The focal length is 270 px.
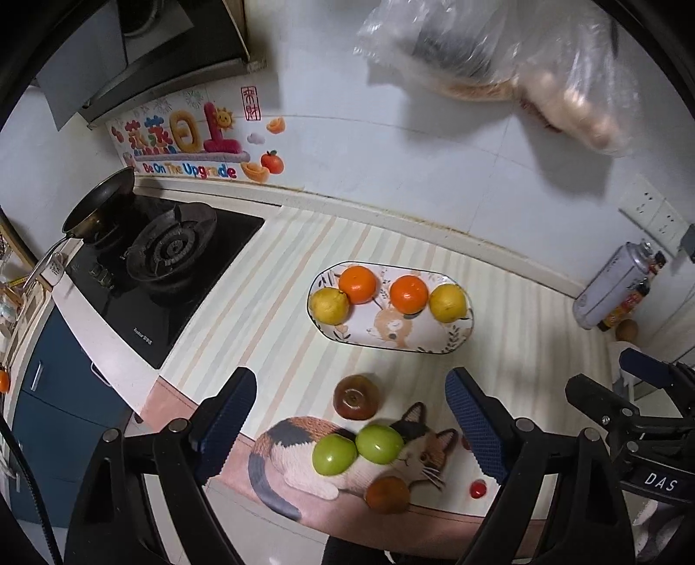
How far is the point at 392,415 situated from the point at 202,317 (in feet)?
1.220

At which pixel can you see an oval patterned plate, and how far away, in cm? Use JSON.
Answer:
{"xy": [416, 341], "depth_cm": 40.9}

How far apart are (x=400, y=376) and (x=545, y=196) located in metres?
0.402

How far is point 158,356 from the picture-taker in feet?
1.283

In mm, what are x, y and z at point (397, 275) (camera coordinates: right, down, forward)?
(85, -36, 472)

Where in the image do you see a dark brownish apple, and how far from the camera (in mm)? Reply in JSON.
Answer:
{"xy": [356, 396], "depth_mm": 321}

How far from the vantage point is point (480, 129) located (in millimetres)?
321

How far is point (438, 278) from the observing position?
0.462m

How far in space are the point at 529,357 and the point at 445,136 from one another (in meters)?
0.412

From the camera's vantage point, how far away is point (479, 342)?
0.418 m

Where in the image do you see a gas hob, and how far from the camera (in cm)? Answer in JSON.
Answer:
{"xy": [170, 257], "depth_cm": 50.0}

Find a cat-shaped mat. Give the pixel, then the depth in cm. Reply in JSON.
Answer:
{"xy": [303, 473], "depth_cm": 30.7}

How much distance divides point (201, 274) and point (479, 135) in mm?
579

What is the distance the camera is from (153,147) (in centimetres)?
58.3

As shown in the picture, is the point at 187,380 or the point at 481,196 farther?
the point at 481,196

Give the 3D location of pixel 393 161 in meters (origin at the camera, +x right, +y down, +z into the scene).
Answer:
(0.080, -0.243, 0.436)

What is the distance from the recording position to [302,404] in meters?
0.365

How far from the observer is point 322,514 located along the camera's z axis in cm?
27.3

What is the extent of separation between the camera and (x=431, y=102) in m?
0.318

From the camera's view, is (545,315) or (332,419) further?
(545,315)

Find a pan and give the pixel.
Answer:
(98, 204)

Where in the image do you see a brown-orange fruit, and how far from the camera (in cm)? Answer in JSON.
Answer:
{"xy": [386, 494], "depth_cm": 25.3}

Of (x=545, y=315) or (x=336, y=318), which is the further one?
(x=545, y=315)
